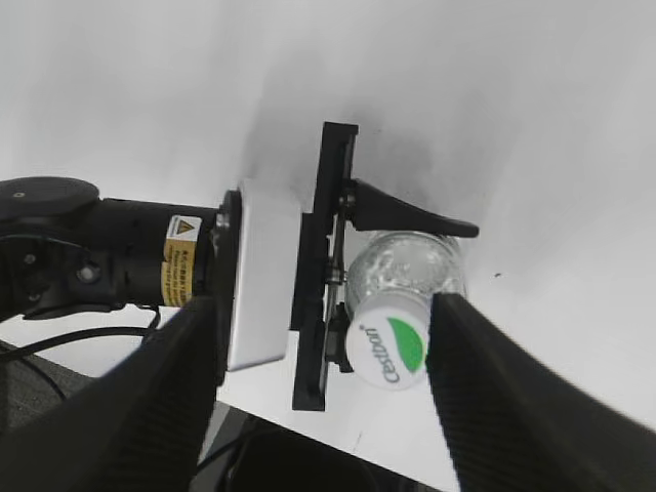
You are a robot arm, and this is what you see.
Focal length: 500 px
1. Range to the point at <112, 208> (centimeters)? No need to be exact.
25 cm.
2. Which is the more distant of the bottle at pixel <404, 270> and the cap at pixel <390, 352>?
The bottle.
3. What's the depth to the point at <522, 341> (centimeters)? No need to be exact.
34 cm.
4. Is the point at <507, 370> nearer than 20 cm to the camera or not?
Yes.
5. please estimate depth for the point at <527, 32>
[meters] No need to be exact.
0.31 m.
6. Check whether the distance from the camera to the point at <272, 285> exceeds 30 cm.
No.
